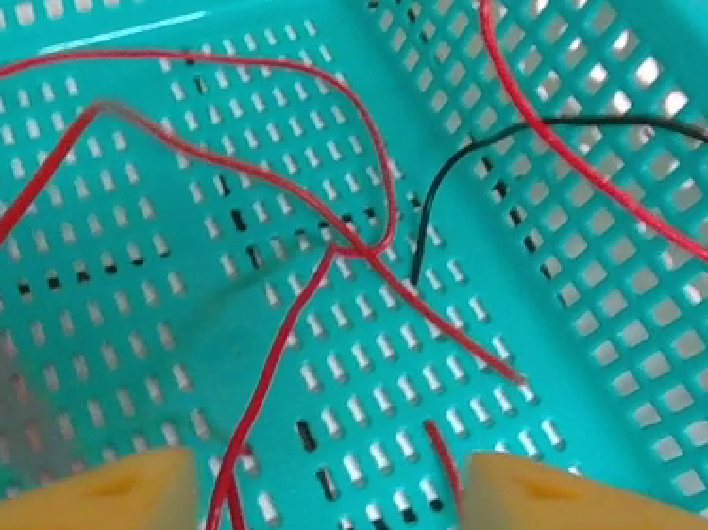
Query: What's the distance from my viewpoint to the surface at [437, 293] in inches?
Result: 9.9 inches
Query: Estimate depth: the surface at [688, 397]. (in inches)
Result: 8.6 inches
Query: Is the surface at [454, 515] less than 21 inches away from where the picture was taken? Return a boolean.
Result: true
